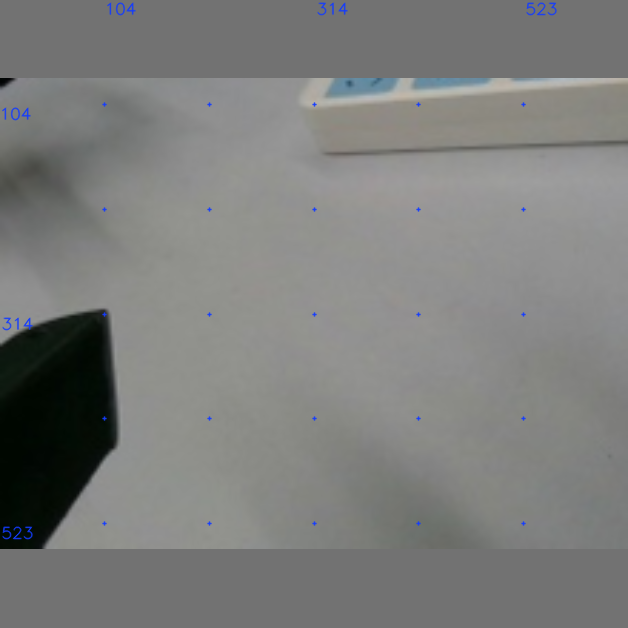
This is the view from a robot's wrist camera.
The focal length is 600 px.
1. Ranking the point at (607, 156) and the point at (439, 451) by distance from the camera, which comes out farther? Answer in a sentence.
The point at (607, 156), it's more distant.
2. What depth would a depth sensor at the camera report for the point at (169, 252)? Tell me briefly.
Estimated at 11.4 inches.
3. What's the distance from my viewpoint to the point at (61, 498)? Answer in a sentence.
It's roughly 3.1 inches from the lens.
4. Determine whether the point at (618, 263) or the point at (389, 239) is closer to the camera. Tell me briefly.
Closer: the point at (618, 263)
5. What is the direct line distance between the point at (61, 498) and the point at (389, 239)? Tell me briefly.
About 7.2 inches.
